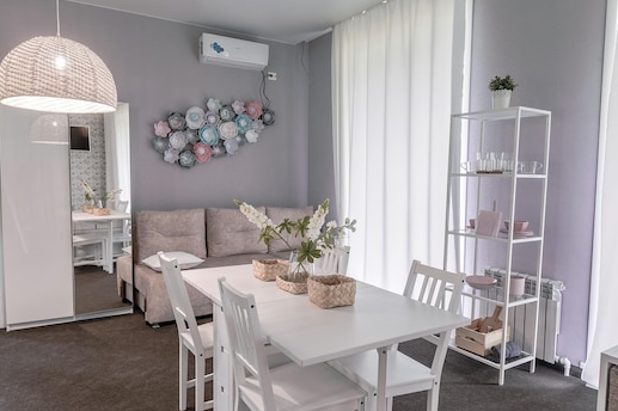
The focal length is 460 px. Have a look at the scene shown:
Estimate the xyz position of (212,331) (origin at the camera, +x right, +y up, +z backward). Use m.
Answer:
(-0.53, -0.69, -2.50)

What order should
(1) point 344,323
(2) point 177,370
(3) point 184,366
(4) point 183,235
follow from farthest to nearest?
1. (4) point 183,235
2. (2) point 177,370
3. (3) point 184,366
4. (1) point 344,323

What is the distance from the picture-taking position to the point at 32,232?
148 inches

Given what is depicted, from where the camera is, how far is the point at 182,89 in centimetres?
466

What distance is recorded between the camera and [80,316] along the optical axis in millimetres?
4006

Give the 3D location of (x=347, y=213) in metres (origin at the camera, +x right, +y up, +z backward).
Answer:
(0.39, -0.08, -4.71)

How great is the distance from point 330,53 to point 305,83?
0.53 meters

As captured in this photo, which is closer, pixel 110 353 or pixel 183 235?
pixel 110 353

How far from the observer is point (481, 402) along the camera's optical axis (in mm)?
2646

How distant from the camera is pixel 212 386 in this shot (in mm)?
2820

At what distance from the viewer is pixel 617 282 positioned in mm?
2652

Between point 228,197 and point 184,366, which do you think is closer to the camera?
point 184,366

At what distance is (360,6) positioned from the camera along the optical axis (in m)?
4.16

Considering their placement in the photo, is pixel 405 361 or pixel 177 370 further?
pixel 177 370

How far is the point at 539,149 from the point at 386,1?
1.91 meters

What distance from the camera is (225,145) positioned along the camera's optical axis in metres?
4.88

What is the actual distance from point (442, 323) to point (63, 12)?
4120mm

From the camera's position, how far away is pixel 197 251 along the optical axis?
4394 mm

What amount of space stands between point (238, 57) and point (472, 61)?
2332 millimetres

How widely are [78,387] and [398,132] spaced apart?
3.05 meters

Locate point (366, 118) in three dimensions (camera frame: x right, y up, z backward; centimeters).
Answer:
(55, 82, -438)

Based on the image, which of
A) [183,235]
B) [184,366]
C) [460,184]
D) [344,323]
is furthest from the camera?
[183,235]

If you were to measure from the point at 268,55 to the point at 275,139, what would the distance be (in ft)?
2.95
